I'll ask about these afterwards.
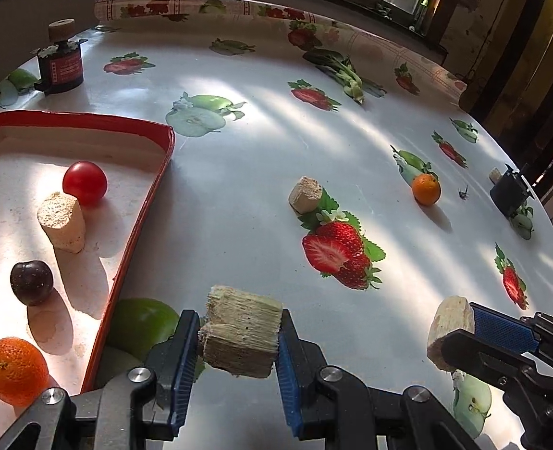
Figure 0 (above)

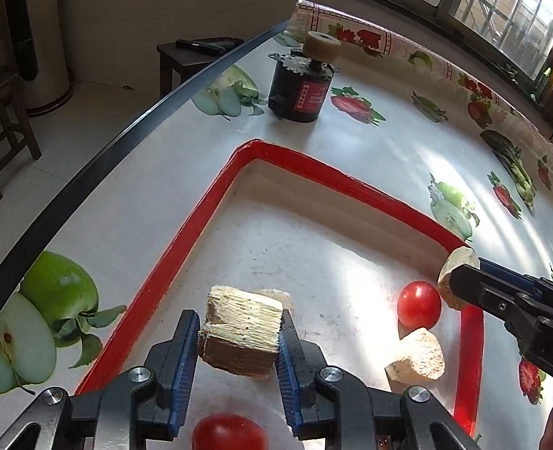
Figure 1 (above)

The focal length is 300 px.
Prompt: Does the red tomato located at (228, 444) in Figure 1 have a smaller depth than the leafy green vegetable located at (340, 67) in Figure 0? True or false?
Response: true

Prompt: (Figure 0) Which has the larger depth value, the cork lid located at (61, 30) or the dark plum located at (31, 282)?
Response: the cork lid

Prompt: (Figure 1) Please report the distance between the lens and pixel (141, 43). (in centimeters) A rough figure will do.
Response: 127 cm

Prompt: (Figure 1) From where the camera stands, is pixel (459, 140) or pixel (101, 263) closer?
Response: pixel (101, 263)

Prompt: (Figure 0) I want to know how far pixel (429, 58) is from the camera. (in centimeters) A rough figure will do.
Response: 117 cm

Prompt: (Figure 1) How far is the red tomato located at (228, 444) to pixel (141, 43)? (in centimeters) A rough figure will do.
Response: 175 cm

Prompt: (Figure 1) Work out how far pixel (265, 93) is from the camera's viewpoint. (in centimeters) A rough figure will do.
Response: 31 cm

